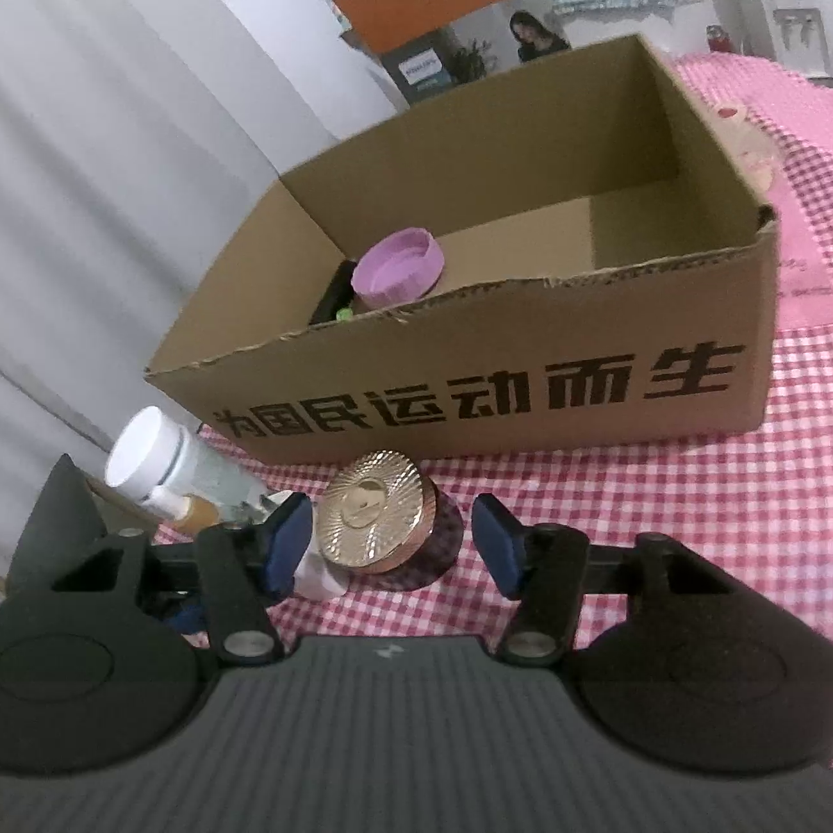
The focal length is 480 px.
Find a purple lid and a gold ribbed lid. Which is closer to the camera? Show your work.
Purple lid: pixel (402, 267), depth ≈ 37.5 cm
Gold ribbed lid: pixel (377, 510), depth ≈ 20.3 cm
Comparison: 20.3 < 37.5
Closer to the camera: gold ribbed lid
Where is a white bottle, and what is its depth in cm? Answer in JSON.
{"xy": [153, 452], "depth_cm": 22.3}
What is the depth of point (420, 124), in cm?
31.2
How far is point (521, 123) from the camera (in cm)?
28.8
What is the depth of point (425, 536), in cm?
19.7
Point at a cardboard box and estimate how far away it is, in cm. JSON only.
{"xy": [602, 302], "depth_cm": 13.1}
